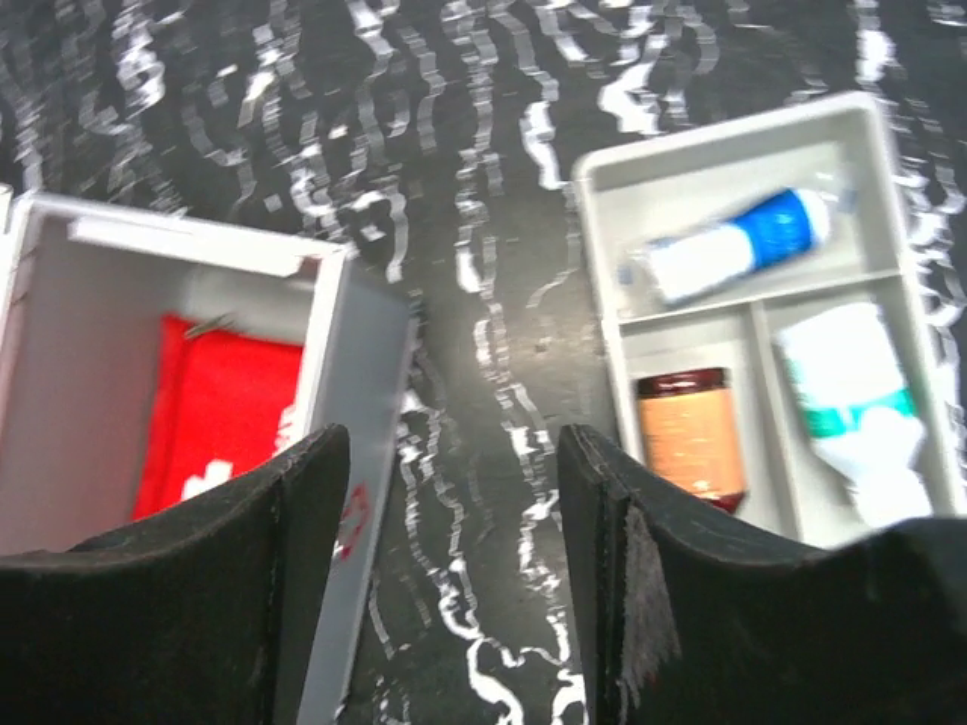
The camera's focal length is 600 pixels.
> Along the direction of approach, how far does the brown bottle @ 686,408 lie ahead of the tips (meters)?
Around 0.077 m
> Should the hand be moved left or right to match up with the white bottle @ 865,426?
Right
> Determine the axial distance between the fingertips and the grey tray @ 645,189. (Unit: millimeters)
Around 198 mm
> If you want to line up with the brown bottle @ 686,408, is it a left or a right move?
Right
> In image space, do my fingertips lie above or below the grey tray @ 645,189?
Below
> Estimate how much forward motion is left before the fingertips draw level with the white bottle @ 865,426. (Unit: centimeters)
Around 6.1 cm
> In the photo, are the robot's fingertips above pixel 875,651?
Yes
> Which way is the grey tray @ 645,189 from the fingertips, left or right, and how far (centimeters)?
10.0 cm right
